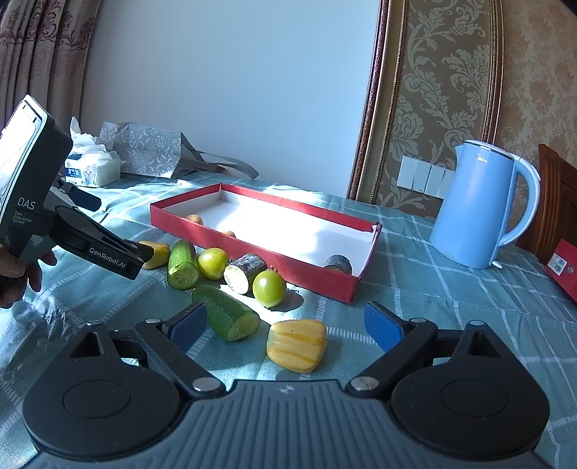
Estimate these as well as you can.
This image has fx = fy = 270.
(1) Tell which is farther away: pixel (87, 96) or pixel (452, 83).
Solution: pixel (87, 96)
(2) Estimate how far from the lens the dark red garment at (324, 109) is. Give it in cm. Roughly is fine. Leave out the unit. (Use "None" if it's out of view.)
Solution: None
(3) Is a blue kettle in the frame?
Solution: Yes
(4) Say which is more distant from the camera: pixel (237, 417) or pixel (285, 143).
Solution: pixel (285, 143)
